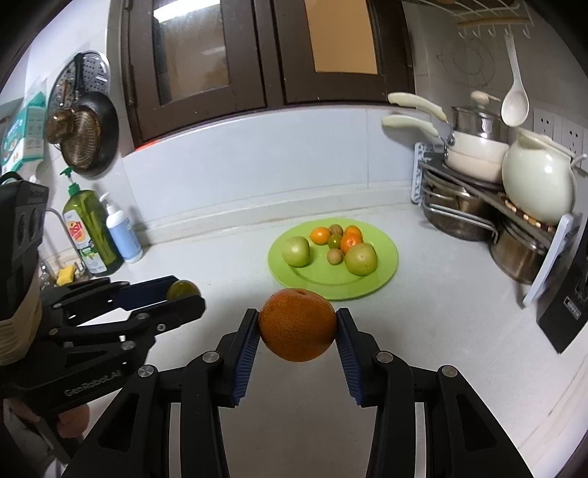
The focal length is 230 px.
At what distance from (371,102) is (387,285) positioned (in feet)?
1.515

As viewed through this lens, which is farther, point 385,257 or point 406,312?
point 385,257

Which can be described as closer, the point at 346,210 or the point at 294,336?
the point at 294,336

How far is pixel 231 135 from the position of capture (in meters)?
0.426

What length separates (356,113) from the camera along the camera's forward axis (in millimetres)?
426

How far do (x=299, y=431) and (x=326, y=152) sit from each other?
0.508m

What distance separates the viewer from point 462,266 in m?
0.336

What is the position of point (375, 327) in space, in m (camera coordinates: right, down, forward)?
(0.101, 0.097, 0.271)

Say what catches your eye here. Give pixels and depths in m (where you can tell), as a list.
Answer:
- plate (386, 273): 0.326 m
- ladle (515, 99)

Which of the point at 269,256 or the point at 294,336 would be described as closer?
the point at 294,336

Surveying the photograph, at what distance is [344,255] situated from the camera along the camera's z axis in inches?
15.00

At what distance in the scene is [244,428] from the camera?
17.9cm

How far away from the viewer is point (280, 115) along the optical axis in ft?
1.364

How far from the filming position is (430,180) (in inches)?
15.84

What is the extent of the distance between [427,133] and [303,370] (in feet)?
1.940

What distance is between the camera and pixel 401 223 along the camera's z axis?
1.555 feet

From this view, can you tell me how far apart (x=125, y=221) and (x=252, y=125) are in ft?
1.205

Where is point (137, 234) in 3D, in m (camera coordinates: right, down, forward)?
(-0.436, -0.050, 0.502)
